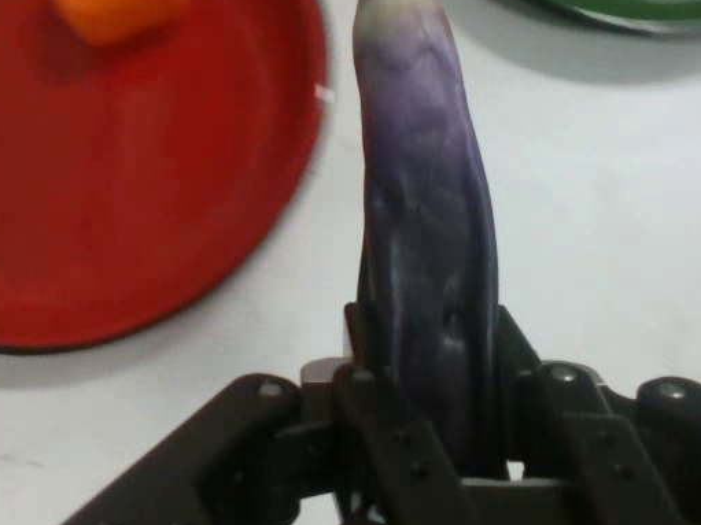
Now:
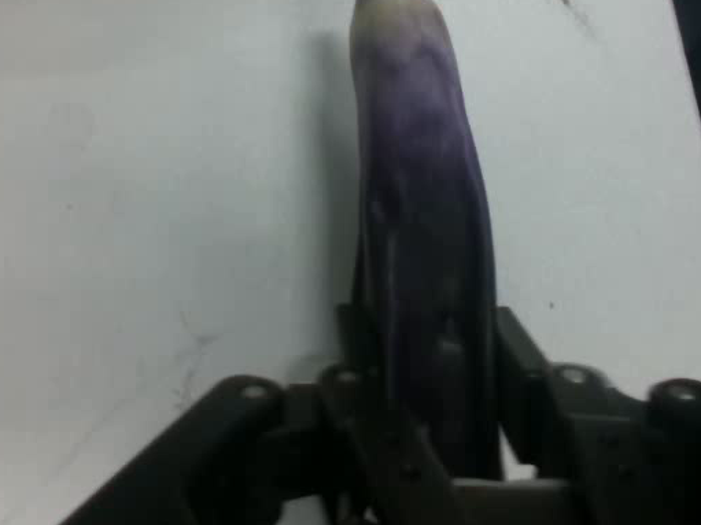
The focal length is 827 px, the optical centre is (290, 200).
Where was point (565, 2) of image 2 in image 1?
out of view
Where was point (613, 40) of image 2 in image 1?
out of view
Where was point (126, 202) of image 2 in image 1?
[636, 222]
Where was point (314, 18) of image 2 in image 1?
out of view
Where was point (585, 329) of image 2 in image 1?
out of view
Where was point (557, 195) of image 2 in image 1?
out of view
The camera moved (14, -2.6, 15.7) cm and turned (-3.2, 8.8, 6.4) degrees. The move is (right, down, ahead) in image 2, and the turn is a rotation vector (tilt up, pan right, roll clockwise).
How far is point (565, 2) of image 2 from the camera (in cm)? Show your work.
Same point in image 1: out of view, so can't triangulate
Estimated depth ≈ 25.2 cm
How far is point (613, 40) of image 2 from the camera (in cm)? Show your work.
Same point in image 1: out of view, so can't triangulate
Estimated depth ≈ 25.0 cm
